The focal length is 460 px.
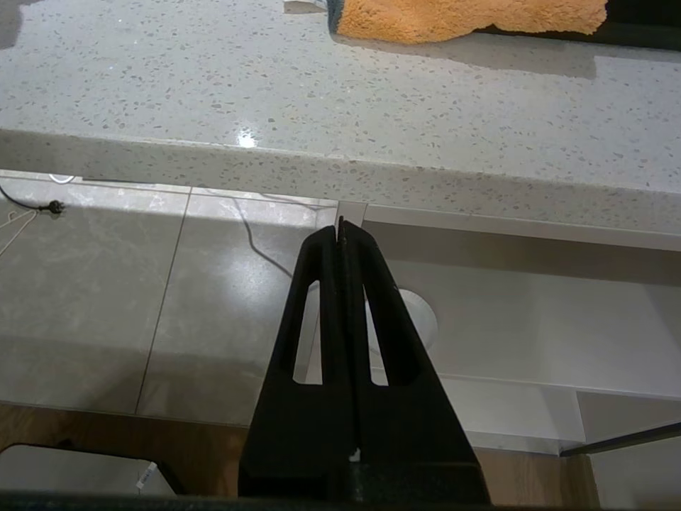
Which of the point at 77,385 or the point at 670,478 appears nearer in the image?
the point at 670,478

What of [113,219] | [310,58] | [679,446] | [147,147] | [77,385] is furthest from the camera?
[113,219]

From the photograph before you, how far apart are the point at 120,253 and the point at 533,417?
1057mm

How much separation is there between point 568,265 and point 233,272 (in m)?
0.813

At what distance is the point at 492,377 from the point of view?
0.576m

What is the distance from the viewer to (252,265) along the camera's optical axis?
1.217m

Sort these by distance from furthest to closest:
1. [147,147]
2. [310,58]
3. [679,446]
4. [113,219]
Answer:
[113,219]
[679,446]
[310,58]
[147,147]

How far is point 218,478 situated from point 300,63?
36.13 inches

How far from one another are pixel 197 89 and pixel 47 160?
102mm

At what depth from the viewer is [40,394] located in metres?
0.982

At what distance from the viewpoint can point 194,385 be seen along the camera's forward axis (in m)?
1.042

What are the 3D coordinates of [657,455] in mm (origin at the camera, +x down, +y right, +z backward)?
(312, 492, -746)

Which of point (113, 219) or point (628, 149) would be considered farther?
point (113, 219)

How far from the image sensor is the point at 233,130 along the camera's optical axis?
262 millimetres

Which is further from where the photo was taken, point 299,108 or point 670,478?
point 670,478

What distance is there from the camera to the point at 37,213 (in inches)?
47.59

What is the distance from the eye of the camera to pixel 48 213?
1211 mm

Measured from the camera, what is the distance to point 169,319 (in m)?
1.120

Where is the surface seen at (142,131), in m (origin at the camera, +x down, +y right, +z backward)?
(-0.072, -0.116, -0.254)

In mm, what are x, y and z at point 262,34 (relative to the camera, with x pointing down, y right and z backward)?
(-149, -54, -303)

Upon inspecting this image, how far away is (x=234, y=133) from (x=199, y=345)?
938mm

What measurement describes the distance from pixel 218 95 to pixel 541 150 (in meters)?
0.197

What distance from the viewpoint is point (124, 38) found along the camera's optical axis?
0.946ft
